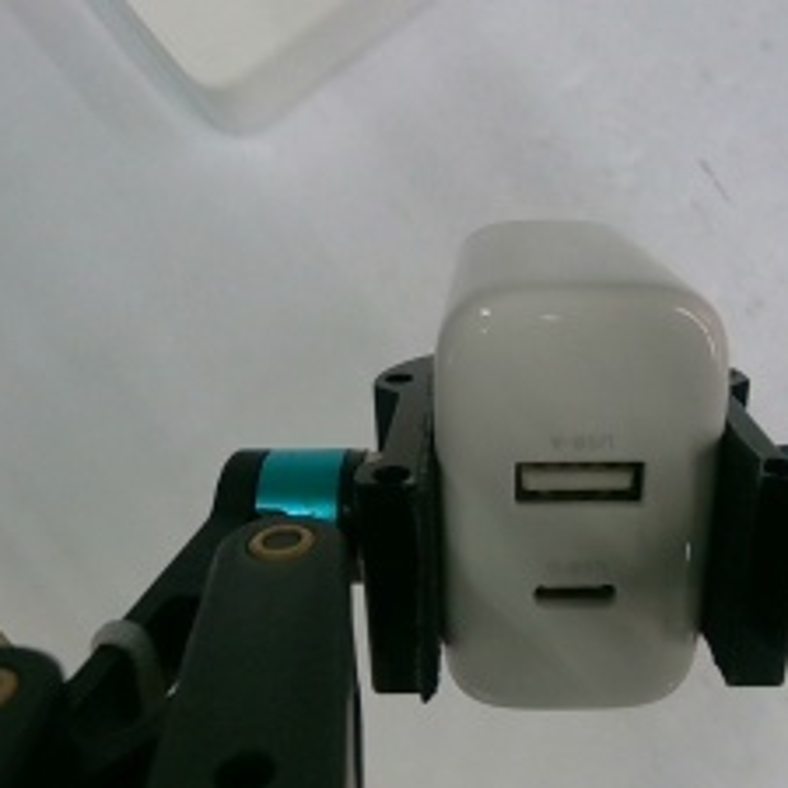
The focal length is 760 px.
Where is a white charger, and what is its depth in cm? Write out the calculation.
Pixel: (579, 362)
Edge pixels: (443, 464), (712, 464)
Size in pixels = 712 − 443 = 269 px
Physical size ≈ 3.3 cm
Distance = focal length × physical size ÷ size in pixels = 760 × 3.3 ÷ 269 = 9.3 cm
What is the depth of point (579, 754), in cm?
21.5
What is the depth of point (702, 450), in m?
0.092
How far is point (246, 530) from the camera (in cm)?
7.7
